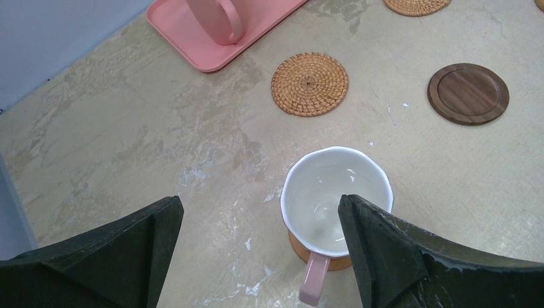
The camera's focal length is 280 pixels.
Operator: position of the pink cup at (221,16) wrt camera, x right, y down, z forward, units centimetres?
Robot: [-7.5, -19.2, 37.5]
